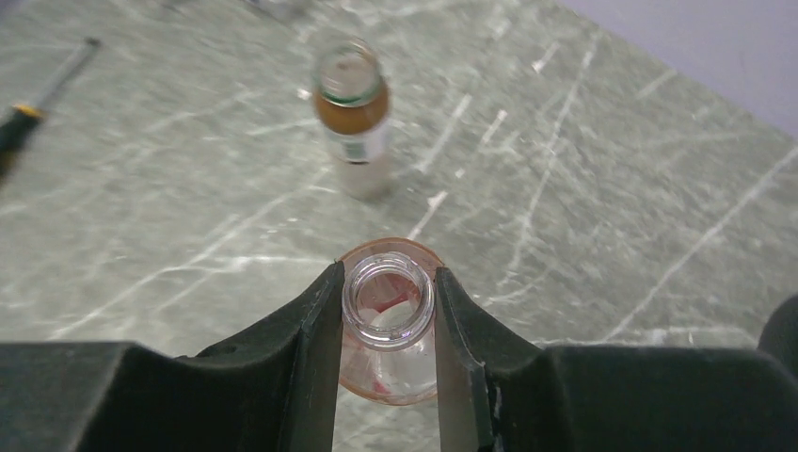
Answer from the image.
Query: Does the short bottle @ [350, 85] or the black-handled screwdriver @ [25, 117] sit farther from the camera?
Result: The black-handled screwdriver
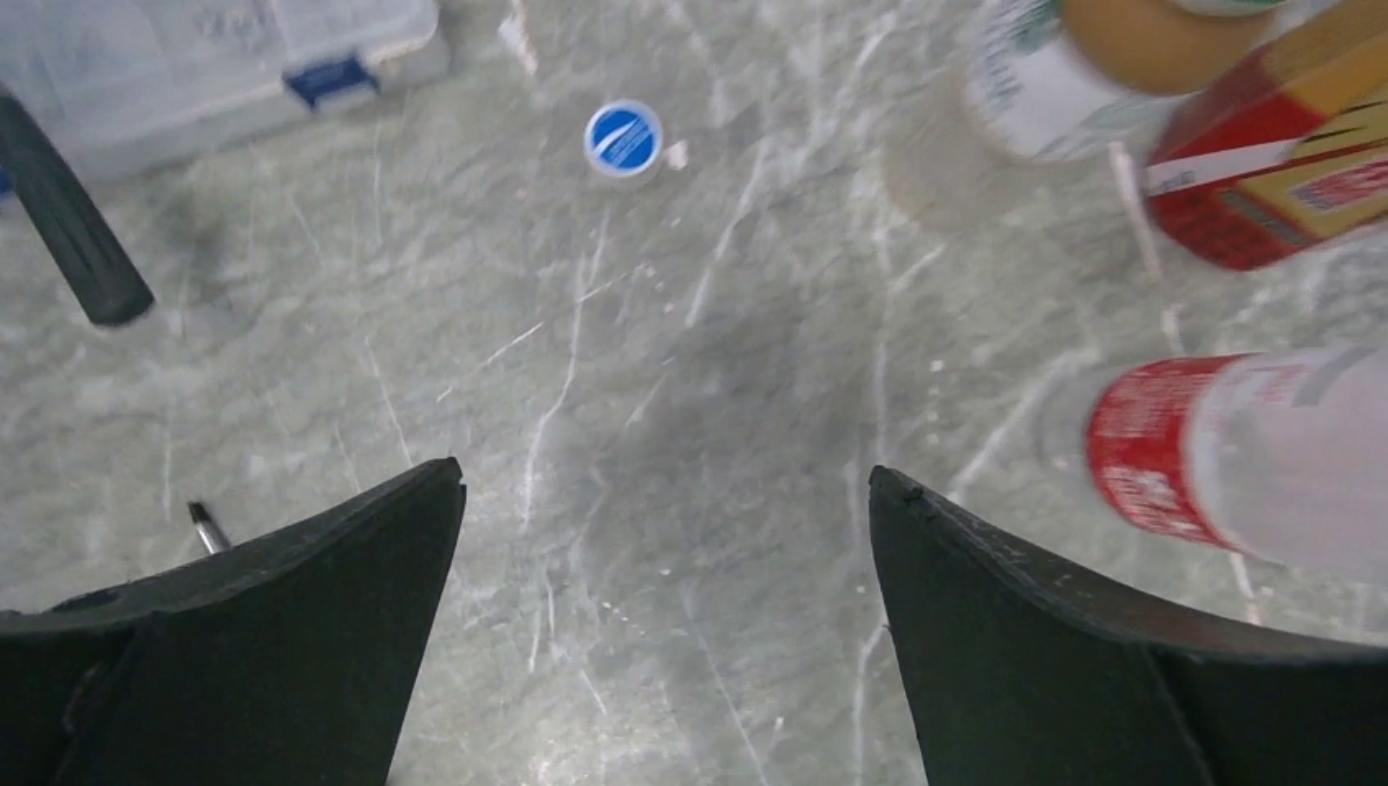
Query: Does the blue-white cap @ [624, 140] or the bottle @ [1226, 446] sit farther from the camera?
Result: The blue-white cap
